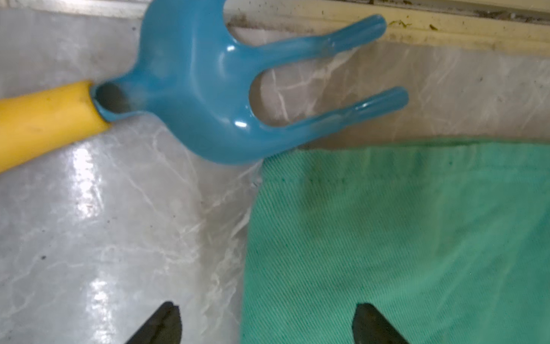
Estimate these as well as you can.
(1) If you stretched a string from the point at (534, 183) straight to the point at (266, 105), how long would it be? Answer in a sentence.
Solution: As the crow flies, the point at (534, 183) to the point at (266, 105) is 16.2 centimeters.
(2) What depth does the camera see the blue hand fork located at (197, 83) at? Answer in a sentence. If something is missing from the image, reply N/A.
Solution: The camera sees the blue hand fork located at (197, 83) at a depth of 9.5 centimeters.
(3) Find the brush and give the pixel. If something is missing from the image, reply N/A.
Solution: N/A
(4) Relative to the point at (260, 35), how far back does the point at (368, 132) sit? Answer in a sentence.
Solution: The additional distance from the camera to the point at (368, 132), beyond the point at (260, 35), is 2.2 centimeters.
